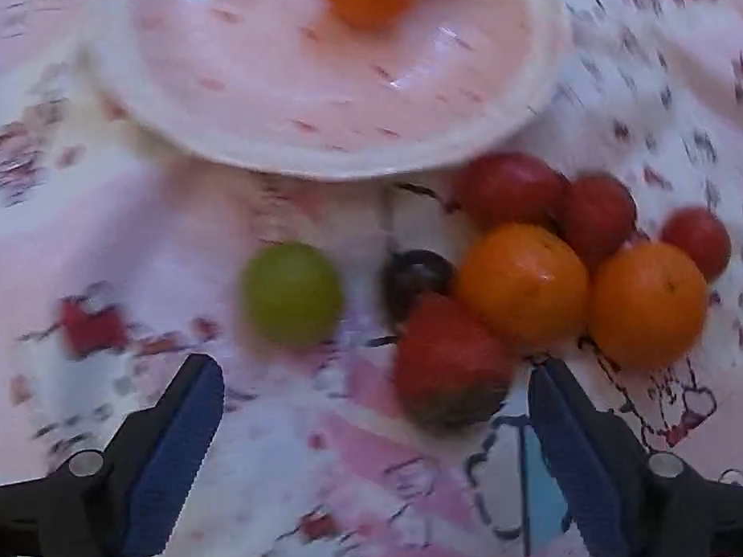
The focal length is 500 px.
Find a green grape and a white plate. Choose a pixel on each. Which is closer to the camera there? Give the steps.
Green grape: at (292, 296), depth ≈ 13.8 cm
White plate: at (243, 112), depth ≈ 17.2 cm
Comparison: 13.8 < 17.2
Closer to the camera: green grape
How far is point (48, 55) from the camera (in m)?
0.17
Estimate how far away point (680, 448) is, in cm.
14.2
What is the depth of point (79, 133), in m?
0.16
